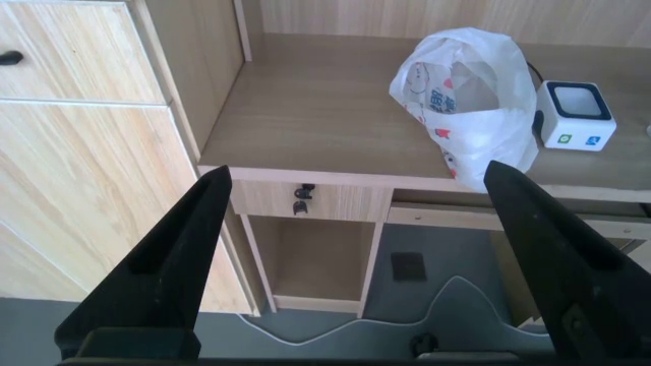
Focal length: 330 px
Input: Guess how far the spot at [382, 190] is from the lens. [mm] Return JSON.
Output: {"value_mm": 562}
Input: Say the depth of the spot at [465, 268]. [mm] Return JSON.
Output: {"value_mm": 1129}
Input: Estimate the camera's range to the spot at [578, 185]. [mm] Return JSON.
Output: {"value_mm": 519}
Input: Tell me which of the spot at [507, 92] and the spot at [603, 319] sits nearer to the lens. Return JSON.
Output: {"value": "spot at [603, 319]"}
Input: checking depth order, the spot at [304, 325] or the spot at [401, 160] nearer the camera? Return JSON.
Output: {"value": "spot at [401, 160]"}
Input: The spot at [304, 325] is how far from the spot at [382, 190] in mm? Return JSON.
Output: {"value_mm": 641}
